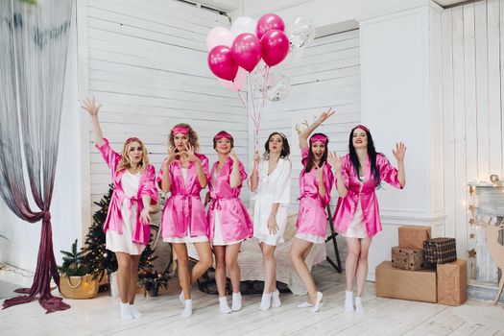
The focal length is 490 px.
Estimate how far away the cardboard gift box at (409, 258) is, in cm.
425.8
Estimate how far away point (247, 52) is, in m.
3.682
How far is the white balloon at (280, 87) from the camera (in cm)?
444.9
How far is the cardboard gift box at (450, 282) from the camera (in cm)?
404.3
